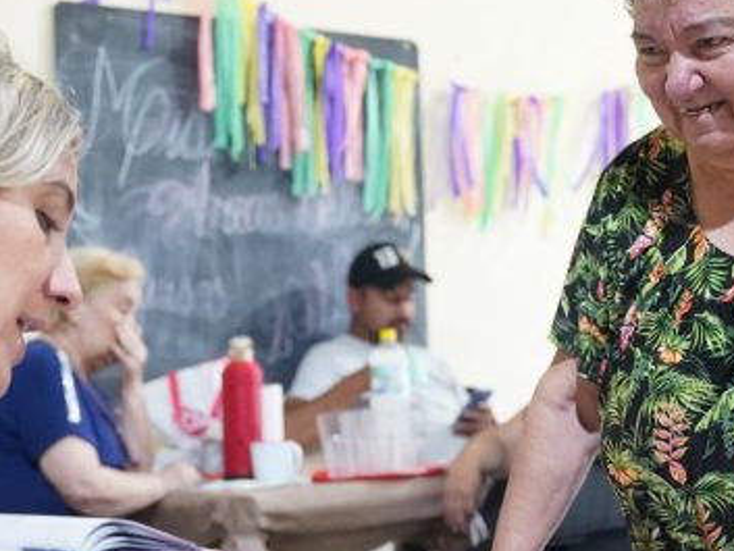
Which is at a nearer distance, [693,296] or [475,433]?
[693,296]

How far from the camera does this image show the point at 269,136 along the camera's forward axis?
4922 millimetres

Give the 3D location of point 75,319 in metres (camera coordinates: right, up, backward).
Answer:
(-0.67, -0.10, -4.04)

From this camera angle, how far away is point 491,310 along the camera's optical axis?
18.1 feet

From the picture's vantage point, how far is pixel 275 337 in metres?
4.97

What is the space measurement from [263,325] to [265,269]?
0.52 feet

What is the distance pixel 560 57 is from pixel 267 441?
87.5 inches

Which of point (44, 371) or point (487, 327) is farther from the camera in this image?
point (487, 327)

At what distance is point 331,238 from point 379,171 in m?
0.25

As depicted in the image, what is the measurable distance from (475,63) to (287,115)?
0.77 m

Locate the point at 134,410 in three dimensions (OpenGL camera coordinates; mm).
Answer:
(-574, -334, -4315)

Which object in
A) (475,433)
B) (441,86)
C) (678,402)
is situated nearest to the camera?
(678,402)

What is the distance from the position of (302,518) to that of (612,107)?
2619 mm

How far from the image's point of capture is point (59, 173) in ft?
3.93

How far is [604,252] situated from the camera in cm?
200

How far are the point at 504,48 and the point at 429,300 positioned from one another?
86 centimetres

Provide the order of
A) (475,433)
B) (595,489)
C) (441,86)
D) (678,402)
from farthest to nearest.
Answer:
1. (441,86)
2. (475,433)
3. (595,489)
4. (678,402)

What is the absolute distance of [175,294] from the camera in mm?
4752

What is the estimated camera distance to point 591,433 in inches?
81.0

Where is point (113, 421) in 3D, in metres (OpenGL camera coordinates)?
(-0.58, -0.33, -3.98)

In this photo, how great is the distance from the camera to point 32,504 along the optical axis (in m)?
3.65

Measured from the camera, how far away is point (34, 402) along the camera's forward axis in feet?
11.8

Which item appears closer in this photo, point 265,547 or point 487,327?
point 265,547
